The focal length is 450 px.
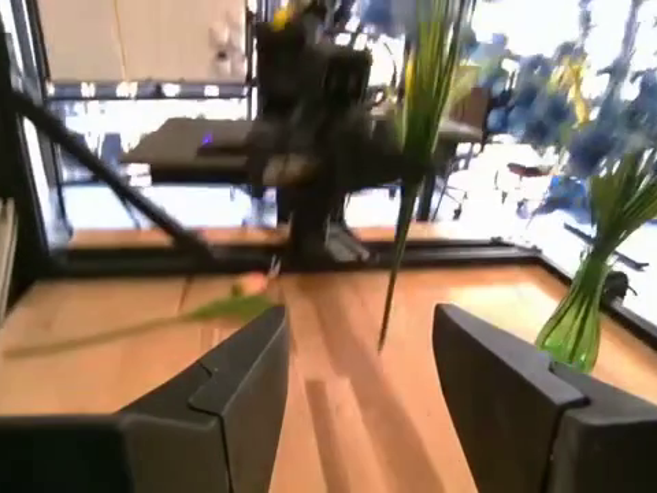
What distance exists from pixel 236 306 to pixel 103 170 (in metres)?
0.226

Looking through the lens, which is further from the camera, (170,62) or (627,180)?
(170,62)

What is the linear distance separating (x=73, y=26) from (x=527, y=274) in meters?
2.798

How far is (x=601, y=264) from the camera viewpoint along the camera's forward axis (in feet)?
1.409

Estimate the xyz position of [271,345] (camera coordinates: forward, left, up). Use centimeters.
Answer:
(8.2, 1.0, -1.8)

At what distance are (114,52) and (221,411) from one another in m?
3.021

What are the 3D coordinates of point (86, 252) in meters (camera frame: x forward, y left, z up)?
(0.603, 0.330, -0.008)

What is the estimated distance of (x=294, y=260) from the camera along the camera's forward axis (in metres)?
0.627

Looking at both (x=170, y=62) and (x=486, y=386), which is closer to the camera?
(x=486, y=386)

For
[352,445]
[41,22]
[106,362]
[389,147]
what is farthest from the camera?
[41,22]

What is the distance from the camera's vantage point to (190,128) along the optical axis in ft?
3.742

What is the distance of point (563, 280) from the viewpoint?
0.654 meters

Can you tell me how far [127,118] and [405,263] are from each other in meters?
2.655

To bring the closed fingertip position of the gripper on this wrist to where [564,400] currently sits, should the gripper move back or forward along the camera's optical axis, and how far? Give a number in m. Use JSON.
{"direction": "back", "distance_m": 0.048}

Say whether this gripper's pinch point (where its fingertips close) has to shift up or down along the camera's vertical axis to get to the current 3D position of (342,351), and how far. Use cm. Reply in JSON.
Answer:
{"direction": "down", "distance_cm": 9.3}

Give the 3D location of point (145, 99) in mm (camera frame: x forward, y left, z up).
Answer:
(2736, 1133, 911)

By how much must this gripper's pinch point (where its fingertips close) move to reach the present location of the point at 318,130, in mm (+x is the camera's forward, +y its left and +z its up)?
(235, 18, 108)

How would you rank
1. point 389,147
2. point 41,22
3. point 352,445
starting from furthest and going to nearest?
1. point 41,22
2. point 352,445
3. point 389,147

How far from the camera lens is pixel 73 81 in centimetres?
259.8

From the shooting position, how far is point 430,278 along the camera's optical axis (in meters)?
0.643

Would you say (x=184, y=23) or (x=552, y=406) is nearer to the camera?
(x=552, y=406)

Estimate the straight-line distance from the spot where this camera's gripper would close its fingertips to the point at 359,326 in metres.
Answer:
0.415

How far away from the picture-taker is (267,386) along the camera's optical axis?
0.079 m

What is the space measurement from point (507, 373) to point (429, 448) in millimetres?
331

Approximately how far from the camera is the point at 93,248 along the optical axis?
24.31 inches

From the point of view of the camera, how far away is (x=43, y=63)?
2520mm

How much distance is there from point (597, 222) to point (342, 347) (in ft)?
0.899
